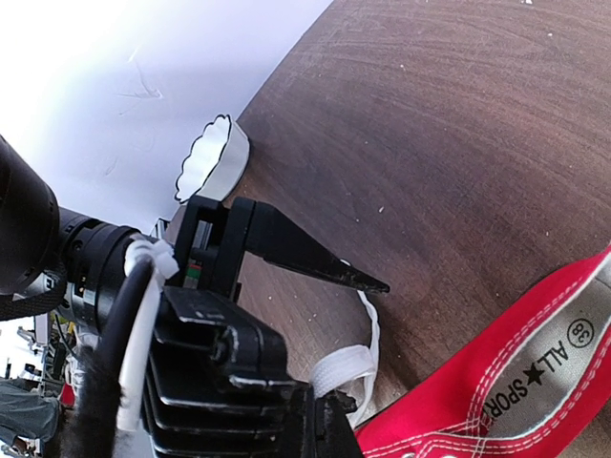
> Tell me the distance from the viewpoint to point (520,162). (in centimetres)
16.8
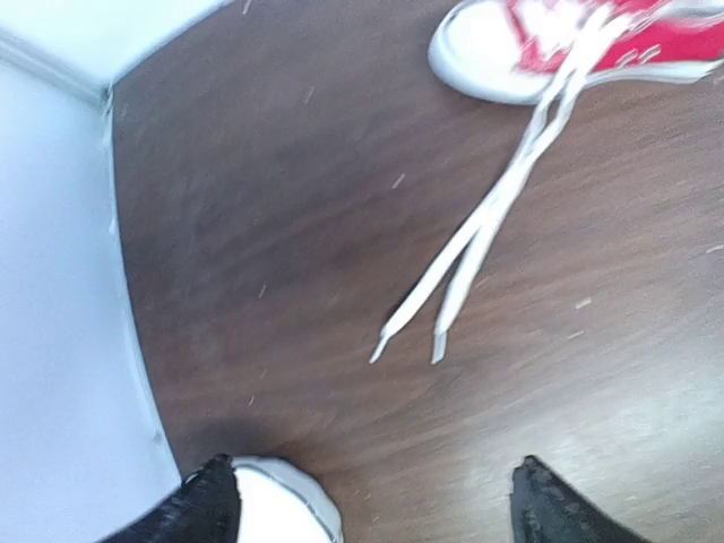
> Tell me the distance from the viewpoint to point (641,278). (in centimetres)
21.8
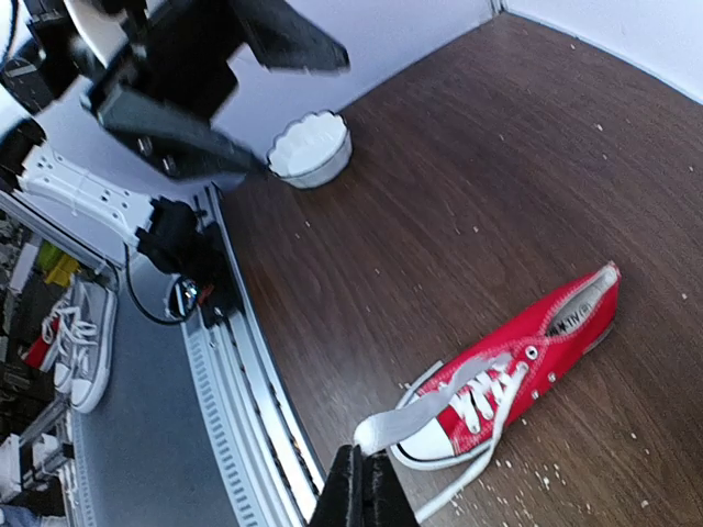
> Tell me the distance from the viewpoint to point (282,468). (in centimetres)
36.5
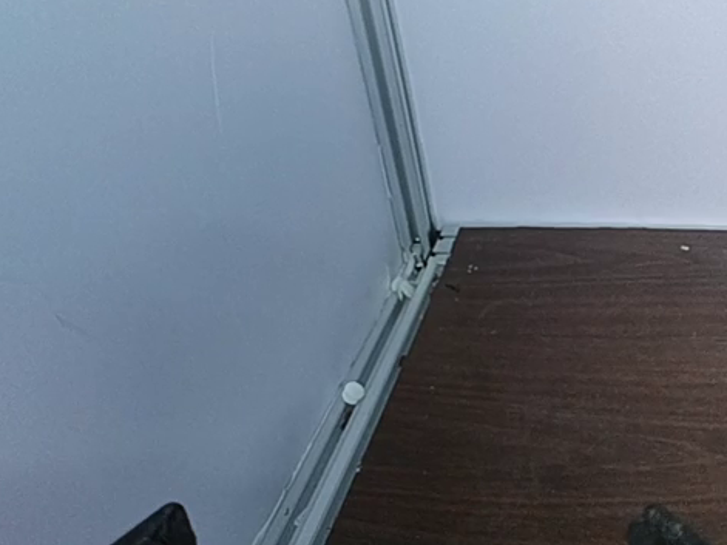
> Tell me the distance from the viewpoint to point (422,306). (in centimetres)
39.0
